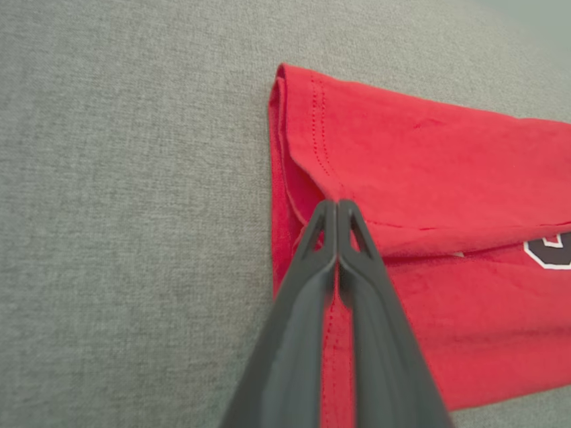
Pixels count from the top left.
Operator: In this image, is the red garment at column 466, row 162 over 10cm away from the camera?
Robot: Yes
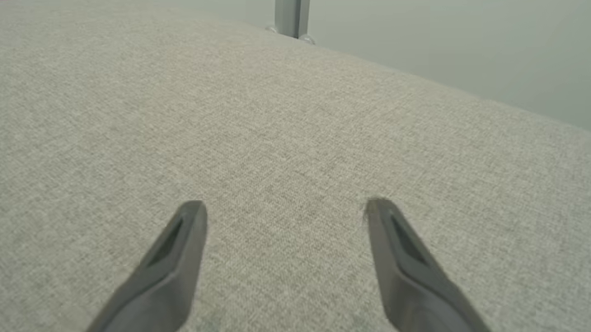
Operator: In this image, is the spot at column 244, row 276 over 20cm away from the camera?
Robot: No
